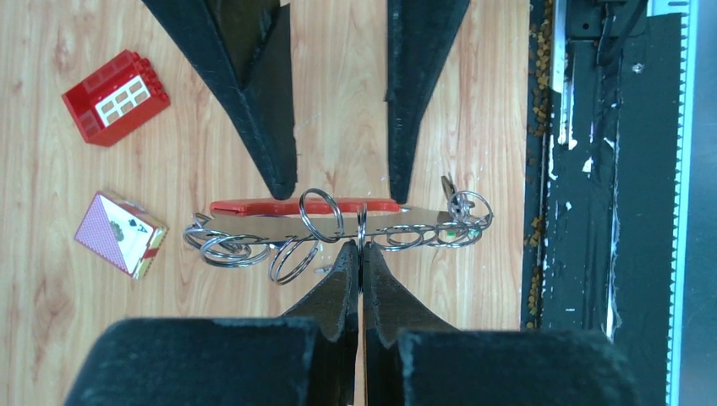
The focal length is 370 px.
Depth of pixel [117, 315] minus depth of pixel [685, 157]?
A) 13.6 centimetres
B) 5.3 centimetres
C) 8.5 centimetres
C
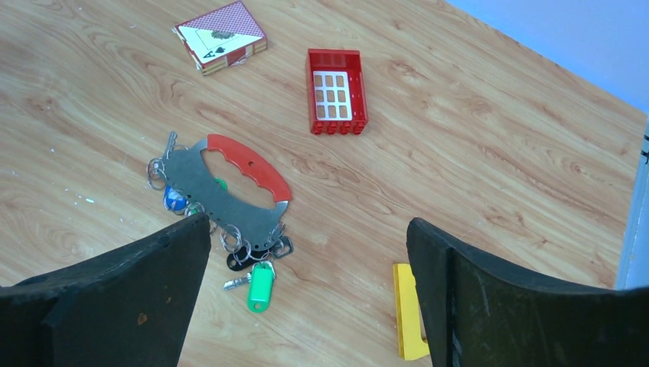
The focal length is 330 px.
Depth of pixel [539, 238] minus depth of pixel [251, 319]?
A) 15.9 centimetres
B) 66.6 centimetres
C) 7.8 centimetres
D) 32.6 centimetres
C
